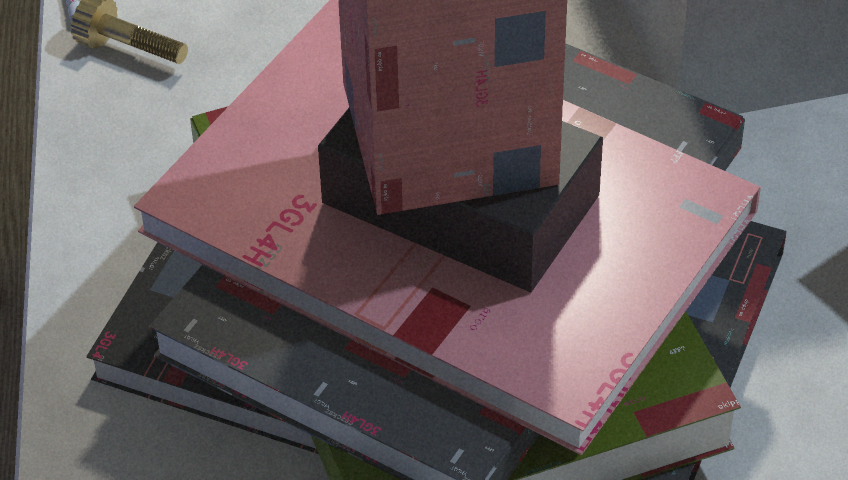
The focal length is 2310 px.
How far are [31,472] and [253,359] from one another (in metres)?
0.11

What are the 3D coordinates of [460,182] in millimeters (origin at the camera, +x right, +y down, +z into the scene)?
(13, -21, 830)

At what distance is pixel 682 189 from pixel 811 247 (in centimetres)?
10.5

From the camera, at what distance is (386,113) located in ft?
2.61

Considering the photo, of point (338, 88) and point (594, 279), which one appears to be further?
point (338, 88)

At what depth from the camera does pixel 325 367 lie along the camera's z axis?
2.797 ft

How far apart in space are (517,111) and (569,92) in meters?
0.14

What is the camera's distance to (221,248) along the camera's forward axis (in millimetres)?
870

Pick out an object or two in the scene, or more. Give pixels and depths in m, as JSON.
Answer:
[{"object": "book", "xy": [432, 297], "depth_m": 0.854}]

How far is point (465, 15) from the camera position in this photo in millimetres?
767

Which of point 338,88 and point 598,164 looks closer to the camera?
point 598,164

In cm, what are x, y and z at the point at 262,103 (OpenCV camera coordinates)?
(-6.4, -5.4, 91.9)

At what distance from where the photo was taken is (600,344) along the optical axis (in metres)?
0.84

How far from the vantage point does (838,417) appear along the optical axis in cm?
91.0

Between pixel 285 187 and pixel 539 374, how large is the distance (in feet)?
0.43

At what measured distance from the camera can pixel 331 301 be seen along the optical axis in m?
0.85

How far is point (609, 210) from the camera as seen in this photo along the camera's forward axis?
2.887 feet

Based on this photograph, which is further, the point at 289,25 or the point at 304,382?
the point at 289,25
